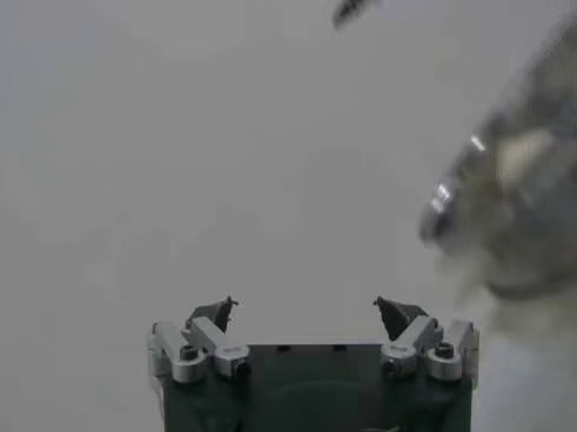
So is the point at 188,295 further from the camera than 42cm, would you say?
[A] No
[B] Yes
[B] Yes
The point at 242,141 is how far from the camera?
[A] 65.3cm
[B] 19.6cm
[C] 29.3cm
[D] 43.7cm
[A] 65.3cm
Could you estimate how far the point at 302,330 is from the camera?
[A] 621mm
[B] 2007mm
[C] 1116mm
[A] 621mm
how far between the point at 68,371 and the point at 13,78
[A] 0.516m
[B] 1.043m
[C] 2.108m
[A] 0.516m
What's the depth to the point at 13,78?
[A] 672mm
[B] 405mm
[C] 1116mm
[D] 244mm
[A] 672mm
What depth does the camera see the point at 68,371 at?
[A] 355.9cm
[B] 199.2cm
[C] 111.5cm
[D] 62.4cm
[D] 62.4cm
